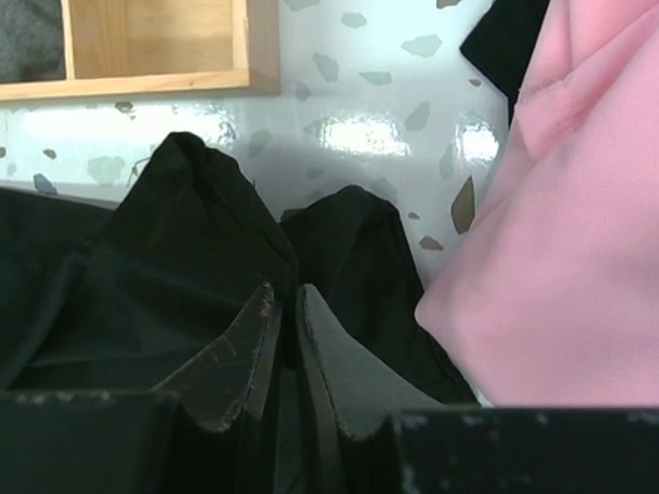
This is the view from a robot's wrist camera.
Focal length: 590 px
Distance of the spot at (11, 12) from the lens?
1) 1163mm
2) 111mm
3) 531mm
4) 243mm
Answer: 4) 243mm
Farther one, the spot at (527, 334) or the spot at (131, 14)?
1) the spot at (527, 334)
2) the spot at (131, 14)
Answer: 2) the spot at (131, 14)
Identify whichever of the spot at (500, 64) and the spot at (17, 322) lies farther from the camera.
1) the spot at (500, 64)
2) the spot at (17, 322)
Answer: 2) the spot at (17, 322)
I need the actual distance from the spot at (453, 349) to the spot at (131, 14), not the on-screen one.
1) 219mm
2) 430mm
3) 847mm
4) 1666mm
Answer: 1) 219mm
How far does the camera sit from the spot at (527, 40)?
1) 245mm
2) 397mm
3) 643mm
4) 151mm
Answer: 1) 245mm
